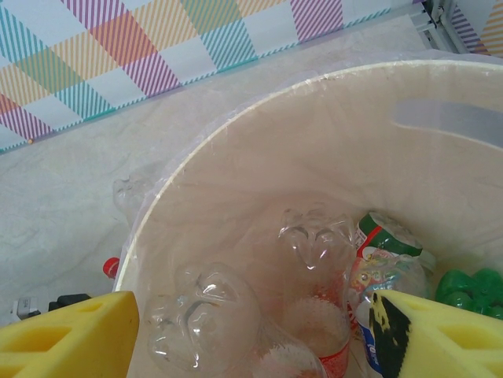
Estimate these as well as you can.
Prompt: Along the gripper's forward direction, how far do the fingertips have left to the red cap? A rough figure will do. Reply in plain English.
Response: Counting only the direction the gripper points, the red cap is ahead of the jaw tips by 12 inches.

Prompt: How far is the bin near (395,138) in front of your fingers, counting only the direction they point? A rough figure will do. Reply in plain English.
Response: Only counting the approach direction, the bin is forward of the fingertip plane by 5 inches.

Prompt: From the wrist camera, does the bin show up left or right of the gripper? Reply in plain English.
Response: To bring the tool in line with the bin, nudge it right.

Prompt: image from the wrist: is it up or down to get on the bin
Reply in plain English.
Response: In this camera frame, the fingers aim at the bin once they move up.

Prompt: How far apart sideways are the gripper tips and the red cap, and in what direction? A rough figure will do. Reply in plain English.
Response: The side-to-side move that centers the gripper on the red cap is 8 inches left.

